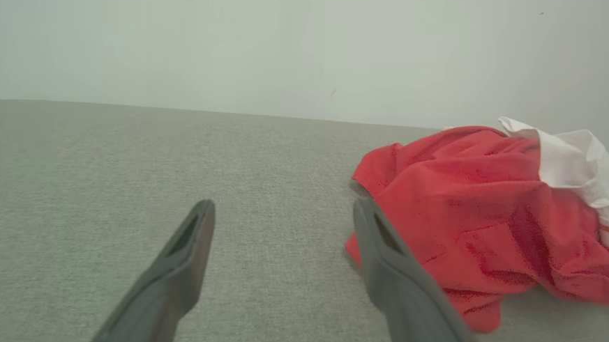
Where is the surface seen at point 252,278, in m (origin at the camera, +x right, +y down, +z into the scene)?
(-0.034, 0.071, 0.214)

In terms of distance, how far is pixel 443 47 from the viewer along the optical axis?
0.673 metres

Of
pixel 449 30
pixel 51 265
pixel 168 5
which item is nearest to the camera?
pixel 51 265

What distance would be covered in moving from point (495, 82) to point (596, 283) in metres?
0.615

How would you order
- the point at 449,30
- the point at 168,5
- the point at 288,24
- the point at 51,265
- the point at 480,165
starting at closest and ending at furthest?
the point at 51,265 → the point at 480,165 → the point at 168,5 → the point at 288,24 → the point at 449,30

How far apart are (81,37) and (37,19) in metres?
0.067

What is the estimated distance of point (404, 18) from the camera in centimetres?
63.3

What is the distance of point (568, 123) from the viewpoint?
818mm

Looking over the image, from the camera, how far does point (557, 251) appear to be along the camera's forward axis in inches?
8.17

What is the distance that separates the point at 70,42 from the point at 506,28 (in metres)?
0.783

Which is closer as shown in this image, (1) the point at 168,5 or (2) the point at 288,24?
(1) the point at 168,5

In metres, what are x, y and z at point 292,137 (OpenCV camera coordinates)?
(-0.014, -0.039, 0.407)

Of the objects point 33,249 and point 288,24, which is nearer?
point 33,249

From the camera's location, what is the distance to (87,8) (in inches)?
20.36

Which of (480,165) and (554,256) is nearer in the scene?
(554,256)

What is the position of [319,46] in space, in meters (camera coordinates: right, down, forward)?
(0.025, -0.222, 0.623)

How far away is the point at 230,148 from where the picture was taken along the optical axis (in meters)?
0.354

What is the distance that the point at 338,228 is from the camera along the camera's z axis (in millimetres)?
271

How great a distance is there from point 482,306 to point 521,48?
0.670 m

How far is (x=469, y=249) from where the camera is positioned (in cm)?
21.4

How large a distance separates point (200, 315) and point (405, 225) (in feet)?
0.460

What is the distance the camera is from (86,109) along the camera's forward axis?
1.298 feet

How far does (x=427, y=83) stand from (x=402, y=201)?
54.1 cm
